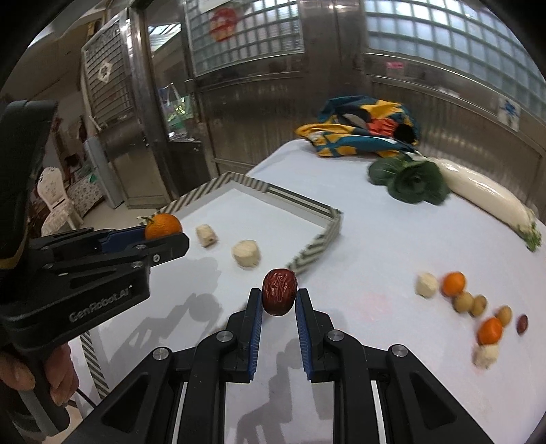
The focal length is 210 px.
Input: Determine the length of the wrinkled red date seen at (279, 287).
(1) 2.8 centimetres (2) 1.3 centimetres (3) 0.6 centimetres
Output: 1
Input: In the real world, how wide is the wrinkled red date seen at (279, 287)?
Output: 1.9 centimetres
